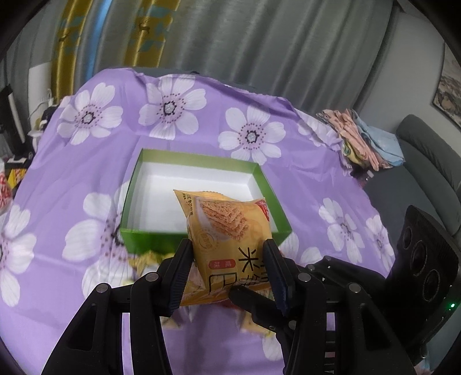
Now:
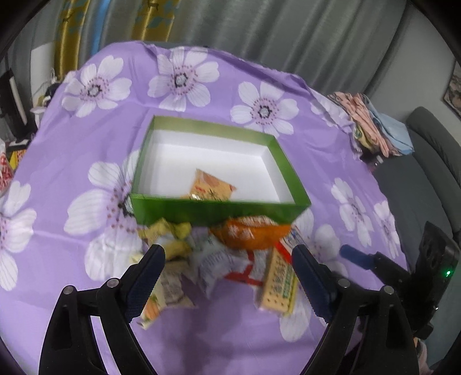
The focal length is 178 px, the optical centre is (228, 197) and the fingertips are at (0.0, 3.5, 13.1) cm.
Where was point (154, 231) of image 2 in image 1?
[142, 261]
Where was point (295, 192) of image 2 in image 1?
[277, 220]
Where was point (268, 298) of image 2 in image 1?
[249, 321]
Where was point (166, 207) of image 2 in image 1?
[152, 239]
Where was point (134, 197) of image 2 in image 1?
[124, 231]
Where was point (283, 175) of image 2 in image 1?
[267, 203]
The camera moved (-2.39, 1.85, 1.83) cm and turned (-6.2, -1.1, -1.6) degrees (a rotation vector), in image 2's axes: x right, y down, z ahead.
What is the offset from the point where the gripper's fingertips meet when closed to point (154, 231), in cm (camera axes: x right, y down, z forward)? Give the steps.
Match in image 1: (142, 261)
Lens distortion: too large to triangulate
Estimated depth ~ 19.1 cm
Right of the camera ~ -8.6 cm
Down from the camera ~ 4.0 cm
Offset = (right, down, depth) - fingertips = (-8.6, 4.0, 19.1) - (0.0, 3.5, 13.1) = (-8.6, 0.5, 6.0) cm
Between the fingers? no
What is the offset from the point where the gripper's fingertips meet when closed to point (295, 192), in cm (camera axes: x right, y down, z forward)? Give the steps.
Match in image 1: (277, 220)
Lens distortion: too large to triangulate
Estimated depth ~ 31.2 cm
Right of the camera ~ 12.3 cm
Down from the camera ~ -0.9 cm
Offset = (right, down, depth) - fingertips = (12.3, -0.9, 31.2) - (0.0, 3.5, 13.1) = (12.3, -4.4, 18.1) cm
Between the fingers? no
